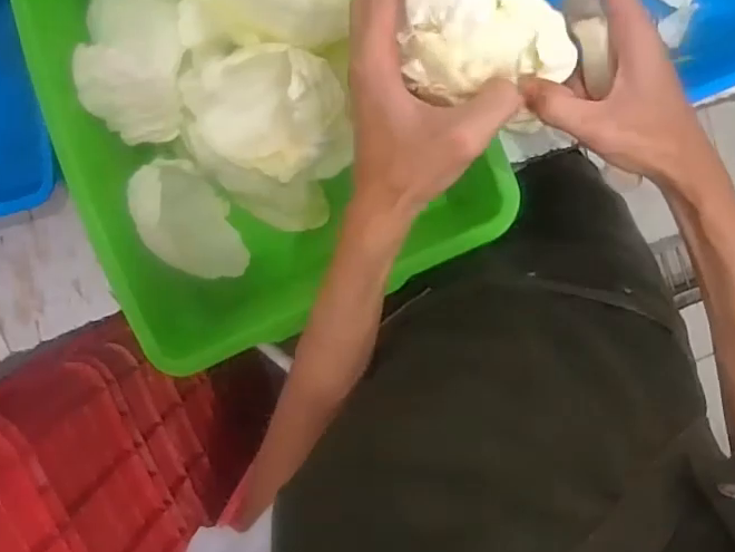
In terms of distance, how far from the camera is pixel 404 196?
0.367 meters

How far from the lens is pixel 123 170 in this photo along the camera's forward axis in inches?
22.16

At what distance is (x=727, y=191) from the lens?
0.360m

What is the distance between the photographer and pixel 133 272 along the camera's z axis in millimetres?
541

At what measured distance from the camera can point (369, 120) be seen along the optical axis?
0.365m

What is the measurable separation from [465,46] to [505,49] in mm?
22

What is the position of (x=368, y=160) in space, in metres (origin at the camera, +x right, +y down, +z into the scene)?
(0.000, -0.062, 0.370)

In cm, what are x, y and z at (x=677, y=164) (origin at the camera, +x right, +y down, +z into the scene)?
(17.4, -6.4, 35.7)

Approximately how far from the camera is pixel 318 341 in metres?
0.405

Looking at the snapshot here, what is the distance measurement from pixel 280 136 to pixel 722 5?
1.351 ft

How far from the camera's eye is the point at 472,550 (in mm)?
262

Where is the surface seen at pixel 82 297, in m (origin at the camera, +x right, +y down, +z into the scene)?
(-0.303, 0.023, 0.678)

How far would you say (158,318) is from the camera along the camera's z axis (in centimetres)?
54.1

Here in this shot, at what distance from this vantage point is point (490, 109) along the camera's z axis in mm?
343
